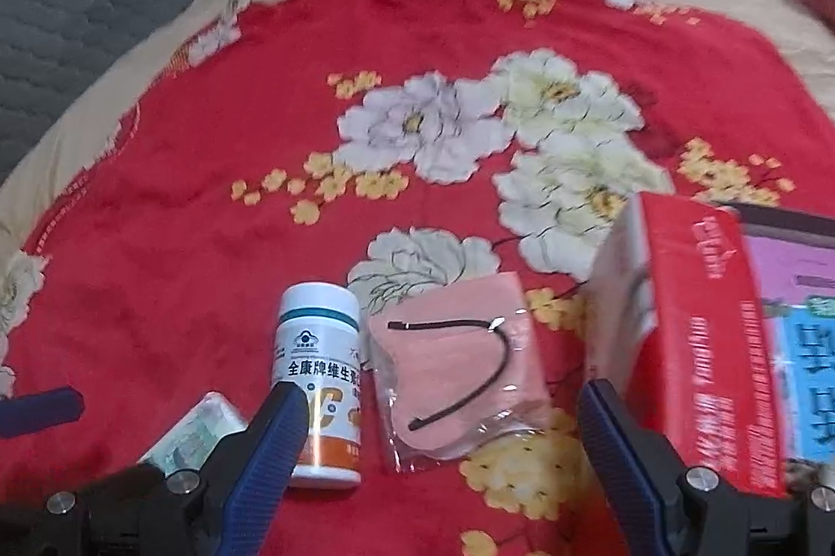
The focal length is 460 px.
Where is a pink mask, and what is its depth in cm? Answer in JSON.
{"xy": [459, 372], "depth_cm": 23.7}
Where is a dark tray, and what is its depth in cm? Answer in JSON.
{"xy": [818, 222], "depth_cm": 27.4}
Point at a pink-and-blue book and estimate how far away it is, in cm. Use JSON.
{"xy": [833, 364], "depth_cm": 22.7}
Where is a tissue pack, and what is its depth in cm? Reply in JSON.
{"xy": [196, 435], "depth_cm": 21.0}
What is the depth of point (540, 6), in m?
0.515
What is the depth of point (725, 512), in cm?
6.4
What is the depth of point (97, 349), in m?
0.263
